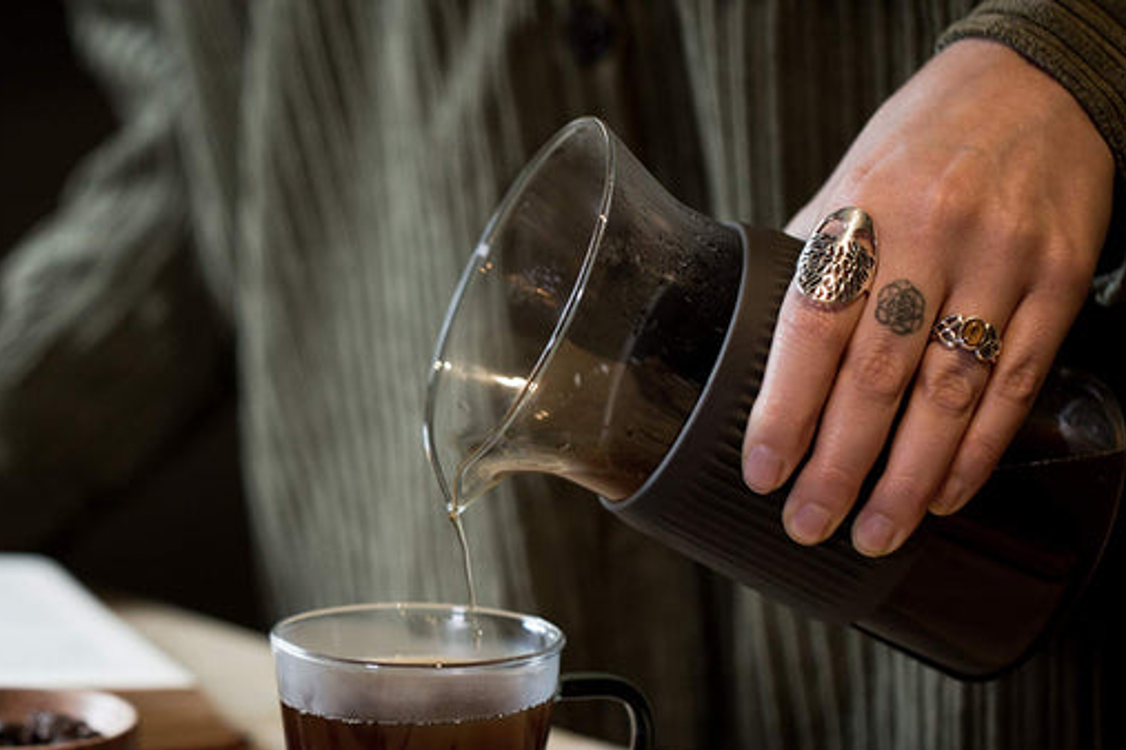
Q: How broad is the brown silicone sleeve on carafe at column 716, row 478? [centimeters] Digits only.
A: 9.8
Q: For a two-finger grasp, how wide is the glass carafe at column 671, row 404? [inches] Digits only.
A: 3.3
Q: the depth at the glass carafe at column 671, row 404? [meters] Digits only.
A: 0.687
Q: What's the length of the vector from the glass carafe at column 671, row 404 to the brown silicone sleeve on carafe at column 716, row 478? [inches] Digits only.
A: 0.9
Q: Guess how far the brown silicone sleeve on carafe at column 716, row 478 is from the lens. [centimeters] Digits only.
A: 68.4
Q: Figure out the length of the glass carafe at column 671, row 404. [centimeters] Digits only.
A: 18.1
